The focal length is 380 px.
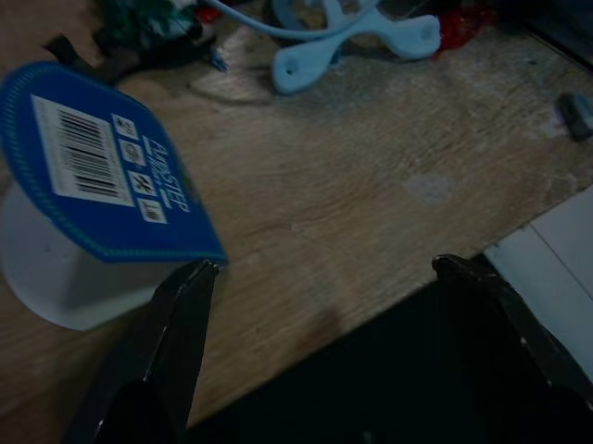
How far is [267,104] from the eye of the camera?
7.65 inches

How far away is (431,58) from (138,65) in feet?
0.549

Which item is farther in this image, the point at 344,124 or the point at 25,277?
the point at 344,124

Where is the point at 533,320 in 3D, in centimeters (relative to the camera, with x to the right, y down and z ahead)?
(4.5, 1.9, 7.2)

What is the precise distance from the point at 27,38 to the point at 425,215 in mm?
213

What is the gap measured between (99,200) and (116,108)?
0.166ft

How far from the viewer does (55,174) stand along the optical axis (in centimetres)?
10.3

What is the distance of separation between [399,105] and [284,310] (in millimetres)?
130

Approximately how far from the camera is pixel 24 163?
96 mm

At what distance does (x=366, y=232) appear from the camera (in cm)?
17.2

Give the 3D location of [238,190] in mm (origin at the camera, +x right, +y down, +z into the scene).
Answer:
(-28, -14, 170)

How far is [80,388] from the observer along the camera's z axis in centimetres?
12.9

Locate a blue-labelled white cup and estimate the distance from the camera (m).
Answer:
[88, 199], 0.108 m

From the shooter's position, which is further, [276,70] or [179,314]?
[276,70]

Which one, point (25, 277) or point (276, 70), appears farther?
point (276, 70)

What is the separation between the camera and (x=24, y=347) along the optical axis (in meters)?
0.129

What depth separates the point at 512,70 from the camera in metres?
0.234

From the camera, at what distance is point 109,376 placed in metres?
0.063
